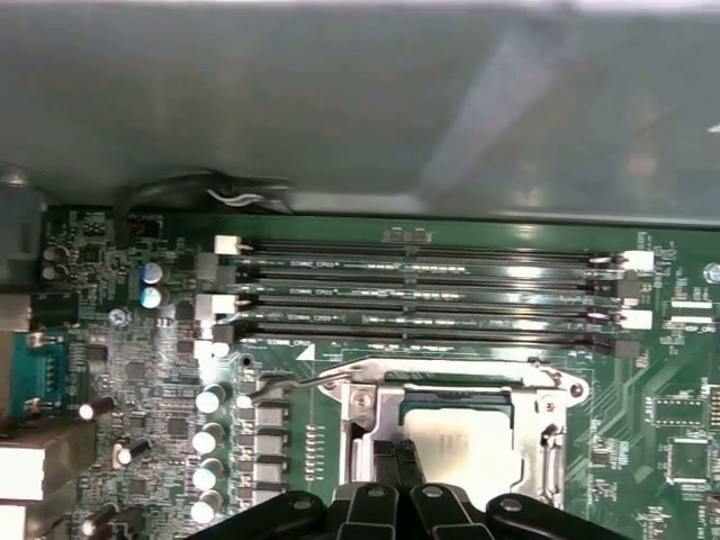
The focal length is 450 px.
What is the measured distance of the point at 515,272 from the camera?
0.167m

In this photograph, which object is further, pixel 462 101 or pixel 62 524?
pixel 62 524

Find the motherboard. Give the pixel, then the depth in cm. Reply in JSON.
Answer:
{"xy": [147, 372], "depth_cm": 17.0}

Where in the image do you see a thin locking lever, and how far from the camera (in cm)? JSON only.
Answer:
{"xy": [287, 386], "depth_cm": 16.7}

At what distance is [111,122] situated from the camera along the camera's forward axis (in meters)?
0.090

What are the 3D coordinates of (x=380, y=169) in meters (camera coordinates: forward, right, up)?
(0.122, 0.006, 0.029)

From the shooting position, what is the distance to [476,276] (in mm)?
168

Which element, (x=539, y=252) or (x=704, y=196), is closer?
(x=704, y=196)

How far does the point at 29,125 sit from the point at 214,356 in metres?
0.101

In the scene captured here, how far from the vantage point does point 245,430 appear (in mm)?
169

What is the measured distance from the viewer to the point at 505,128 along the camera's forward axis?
0.081 meters

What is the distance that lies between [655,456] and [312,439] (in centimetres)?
13.2

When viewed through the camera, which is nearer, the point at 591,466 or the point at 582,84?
the point at 582,84

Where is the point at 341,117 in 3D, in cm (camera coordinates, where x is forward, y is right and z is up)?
(8.5, -0.3, 3.0)

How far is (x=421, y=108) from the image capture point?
3.06 inches

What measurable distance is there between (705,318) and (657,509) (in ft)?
0.248

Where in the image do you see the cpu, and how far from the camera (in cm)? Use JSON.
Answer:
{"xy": [456, 432], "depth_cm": 16.1}

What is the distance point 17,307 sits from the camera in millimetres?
145

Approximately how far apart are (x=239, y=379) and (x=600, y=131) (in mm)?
143

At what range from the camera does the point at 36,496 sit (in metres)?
0.142
